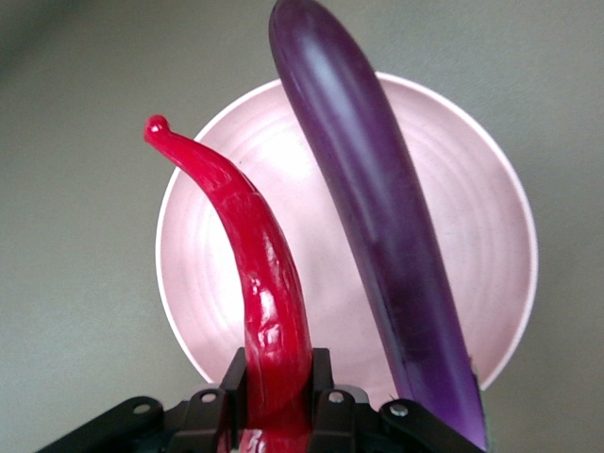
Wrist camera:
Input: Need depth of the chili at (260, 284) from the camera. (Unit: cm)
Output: Around 14.1 cm.
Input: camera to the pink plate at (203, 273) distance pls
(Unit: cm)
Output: Around 22.0 cm.
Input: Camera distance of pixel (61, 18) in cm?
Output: Around 23.0 cm.
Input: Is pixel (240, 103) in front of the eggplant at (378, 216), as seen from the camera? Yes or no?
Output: No.
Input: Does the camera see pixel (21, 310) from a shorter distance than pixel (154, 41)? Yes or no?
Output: No.
